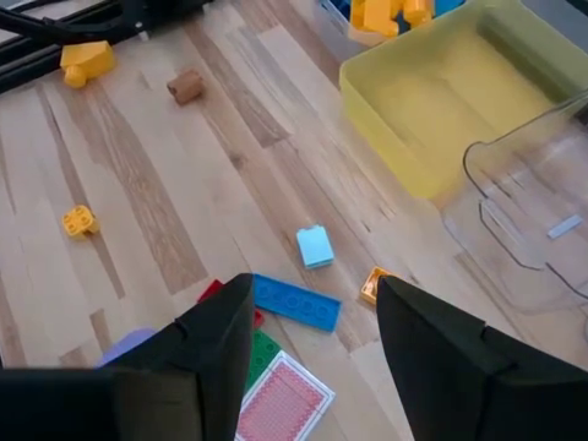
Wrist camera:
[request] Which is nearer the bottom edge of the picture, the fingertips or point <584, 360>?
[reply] Point <584, 360> is closer to the bottom edge than the fingertips.
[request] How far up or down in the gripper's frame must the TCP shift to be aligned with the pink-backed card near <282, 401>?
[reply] The TCP, moving up or down in the gripper's own frame to center on the pink-backed card near <282, 401>, needs to go 22.9 cm down.
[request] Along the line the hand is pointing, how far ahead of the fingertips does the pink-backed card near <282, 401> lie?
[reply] The pink-backed card near <282, 401> lies ahead of the gripper tips, along the gripper axis, by 19.0 cm.
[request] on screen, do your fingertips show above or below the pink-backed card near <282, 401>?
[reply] The fingertips appear above the pink-backed card near <282, 401> in the photo.
